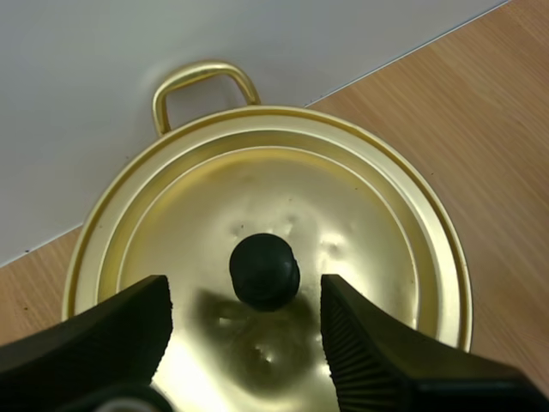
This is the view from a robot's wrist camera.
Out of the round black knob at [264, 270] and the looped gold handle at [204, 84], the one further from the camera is the looped gold handle.
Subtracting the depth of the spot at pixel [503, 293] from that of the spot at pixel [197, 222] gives -5.8 centimetres.
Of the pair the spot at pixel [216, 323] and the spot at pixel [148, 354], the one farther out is the spot at pixel [216, 323].
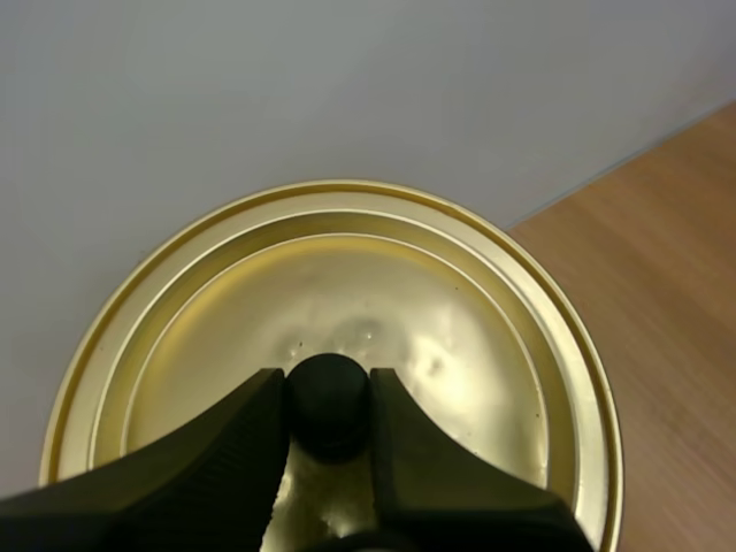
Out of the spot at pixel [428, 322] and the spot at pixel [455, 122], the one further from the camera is the spot at pixel [455, 122].
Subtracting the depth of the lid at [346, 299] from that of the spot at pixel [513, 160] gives 16.9 centimetres.
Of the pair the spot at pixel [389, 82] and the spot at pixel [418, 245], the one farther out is the spot at pixel [389, 82].
